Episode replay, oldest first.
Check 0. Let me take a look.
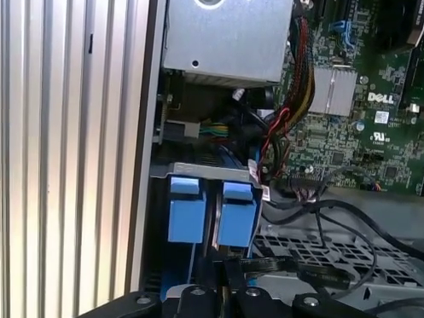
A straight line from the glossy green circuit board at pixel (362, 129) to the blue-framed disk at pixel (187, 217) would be 0.227 metres long.
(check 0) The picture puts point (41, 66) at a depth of 0.314 metres.
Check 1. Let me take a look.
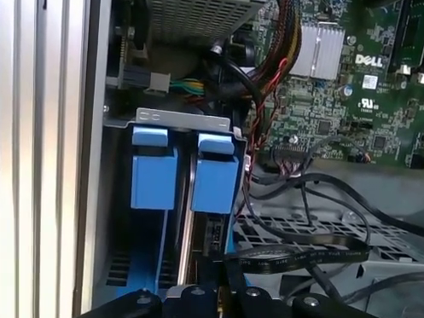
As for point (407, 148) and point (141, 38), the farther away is point (407, 148).
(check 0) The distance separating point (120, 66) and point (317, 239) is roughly 0.273 metres.
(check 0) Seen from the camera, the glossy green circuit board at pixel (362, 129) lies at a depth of 0.343 metres.
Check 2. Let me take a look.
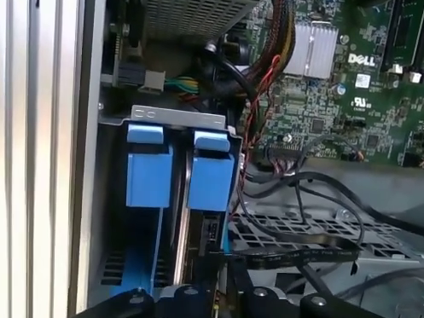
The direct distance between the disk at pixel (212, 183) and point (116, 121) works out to 0.054 metres.
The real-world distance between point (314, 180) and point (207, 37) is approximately 0.184 metres.
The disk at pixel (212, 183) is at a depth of 0.165 metres.
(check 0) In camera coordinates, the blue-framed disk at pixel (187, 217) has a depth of 0.197 metres.
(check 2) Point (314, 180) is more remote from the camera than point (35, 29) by 0.067 metres.
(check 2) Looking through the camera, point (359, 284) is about 0.251 metres away.
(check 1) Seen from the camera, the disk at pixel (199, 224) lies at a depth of 0.173 metres.
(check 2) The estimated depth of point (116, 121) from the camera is 0.151 metres.
